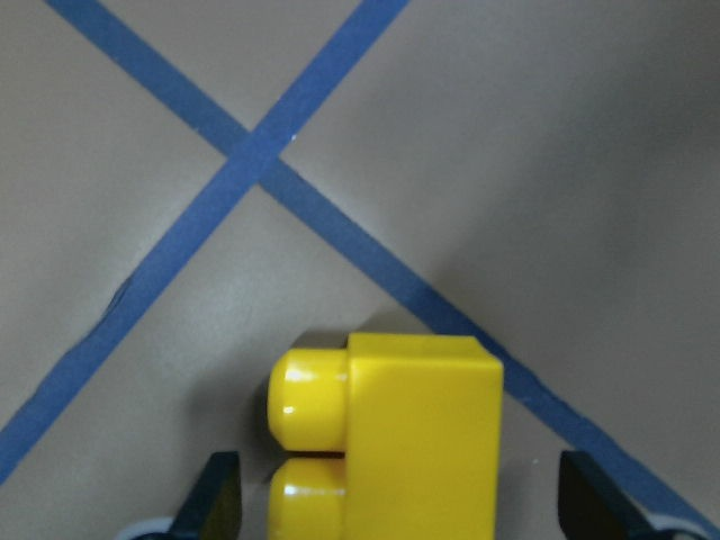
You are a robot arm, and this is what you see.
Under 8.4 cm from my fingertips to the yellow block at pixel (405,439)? Yep.
